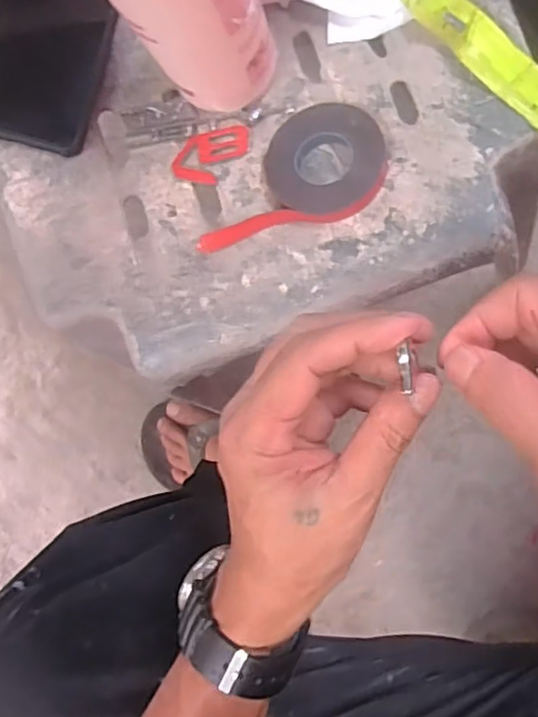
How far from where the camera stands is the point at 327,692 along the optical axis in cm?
39.6

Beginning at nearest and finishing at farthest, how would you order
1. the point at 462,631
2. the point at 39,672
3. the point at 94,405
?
the point at 39,672 < the point at 462,631 < the point at 94,405

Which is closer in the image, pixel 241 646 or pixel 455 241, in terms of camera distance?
pixel 241 646

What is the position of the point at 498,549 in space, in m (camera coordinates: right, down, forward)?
(0.283, 0.235, 0.751)

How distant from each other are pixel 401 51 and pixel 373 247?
145 mm

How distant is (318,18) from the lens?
451 mm

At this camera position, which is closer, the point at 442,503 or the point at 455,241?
the point at 455,241

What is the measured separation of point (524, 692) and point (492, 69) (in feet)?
1.299

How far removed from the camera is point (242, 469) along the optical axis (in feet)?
0.844

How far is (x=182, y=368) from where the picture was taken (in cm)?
42.8

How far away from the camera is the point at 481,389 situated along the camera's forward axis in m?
0.231

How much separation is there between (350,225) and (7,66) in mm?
267

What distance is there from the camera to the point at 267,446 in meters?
0.252

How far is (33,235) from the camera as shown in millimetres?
448

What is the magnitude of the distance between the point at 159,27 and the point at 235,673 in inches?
13.50

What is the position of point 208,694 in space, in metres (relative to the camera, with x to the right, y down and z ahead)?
(-0.025, 0.148, 0.289)

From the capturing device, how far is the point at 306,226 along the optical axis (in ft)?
1.387

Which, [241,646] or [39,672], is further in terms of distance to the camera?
[39,672]

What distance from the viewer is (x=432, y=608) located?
759mm

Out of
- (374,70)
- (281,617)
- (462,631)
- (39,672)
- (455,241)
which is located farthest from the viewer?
(462,631)

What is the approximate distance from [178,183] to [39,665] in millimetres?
308

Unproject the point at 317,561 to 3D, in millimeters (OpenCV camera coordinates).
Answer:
(21, 84, 263)

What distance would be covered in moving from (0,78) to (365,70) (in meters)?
0.256
